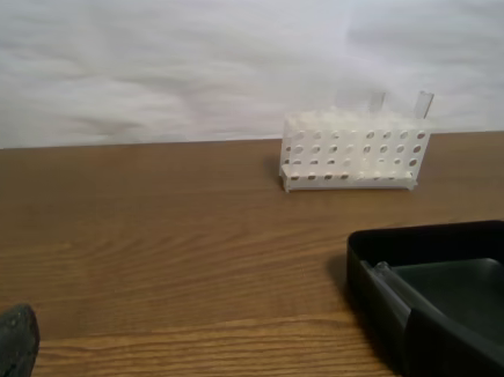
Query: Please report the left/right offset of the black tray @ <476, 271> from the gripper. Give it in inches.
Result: right by 9.4 inches
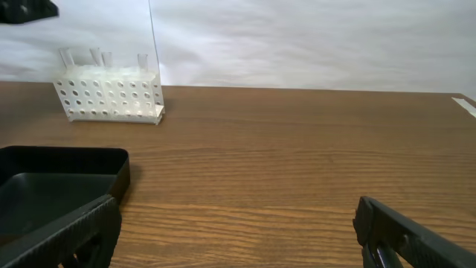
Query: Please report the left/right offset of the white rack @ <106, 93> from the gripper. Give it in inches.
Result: left by 9.7 inches
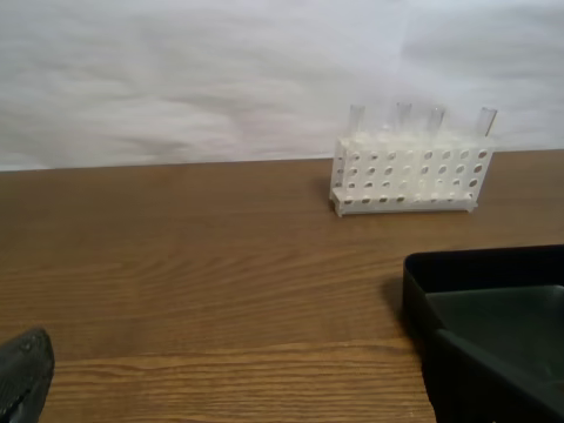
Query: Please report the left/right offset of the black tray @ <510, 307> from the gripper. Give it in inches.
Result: right by 9.2 inches
